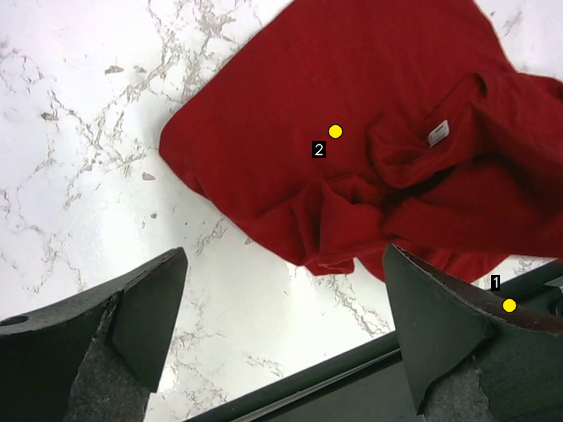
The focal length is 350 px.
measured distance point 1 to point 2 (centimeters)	27.1
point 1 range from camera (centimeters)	8.3
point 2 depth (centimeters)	33.5
